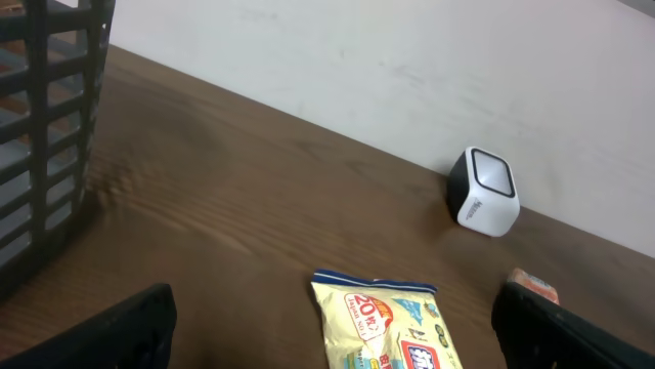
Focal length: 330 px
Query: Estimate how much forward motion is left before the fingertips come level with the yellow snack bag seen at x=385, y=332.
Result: The approach-axis offset between the TCP and the yellow snack bag seen at x=385, y=332 is 107 millimeters.
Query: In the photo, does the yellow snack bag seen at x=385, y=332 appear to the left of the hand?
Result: no
